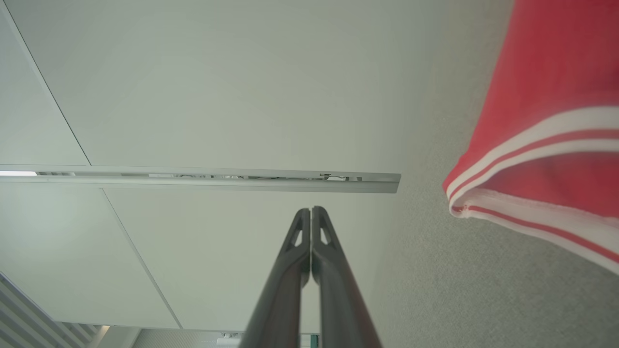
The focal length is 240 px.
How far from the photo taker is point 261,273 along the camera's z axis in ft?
3.441

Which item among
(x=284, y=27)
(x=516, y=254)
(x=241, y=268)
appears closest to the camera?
(x=516, y=254)

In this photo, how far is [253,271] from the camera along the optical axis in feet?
3.419

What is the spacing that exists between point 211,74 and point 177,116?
0.543 ft

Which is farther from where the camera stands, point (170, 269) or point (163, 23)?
point (170, 269)

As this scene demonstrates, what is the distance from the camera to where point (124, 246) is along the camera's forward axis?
39.40 inches

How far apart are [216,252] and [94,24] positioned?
2.624 feet

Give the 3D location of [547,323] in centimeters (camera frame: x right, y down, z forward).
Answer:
(14.9, 8.2, 14.1)

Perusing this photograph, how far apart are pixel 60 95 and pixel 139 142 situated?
9.33 inches

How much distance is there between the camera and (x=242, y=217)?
87.0 centimetres

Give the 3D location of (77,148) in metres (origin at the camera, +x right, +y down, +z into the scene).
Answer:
(-0.750, -0.142, 0.746)

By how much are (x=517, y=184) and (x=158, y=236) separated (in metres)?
1.098

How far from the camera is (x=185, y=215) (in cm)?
87.5

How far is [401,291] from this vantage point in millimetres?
376

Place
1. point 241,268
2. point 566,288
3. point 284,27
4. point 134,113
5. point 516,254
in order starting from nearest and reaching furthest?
1. point 566,288
2. point 516,254
3. point 284,27
4. point 134,113
5. point 241,268

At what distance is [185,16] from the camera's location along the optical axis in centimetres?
53.4

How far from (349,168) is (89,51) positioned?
30.02 inches

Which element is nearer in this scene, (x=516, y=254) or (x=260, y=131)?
(x=516, y=254)

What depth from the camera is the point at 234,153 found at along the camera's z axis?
28.74 inches

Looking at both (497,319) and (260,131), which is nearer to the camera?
(497,319)

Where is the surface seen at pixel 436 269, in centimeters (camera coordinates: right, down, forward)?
(14.5, 8.8, 26.9)

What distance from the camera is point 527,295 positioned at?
155 mm

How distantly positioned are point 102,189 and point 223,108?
572 mm
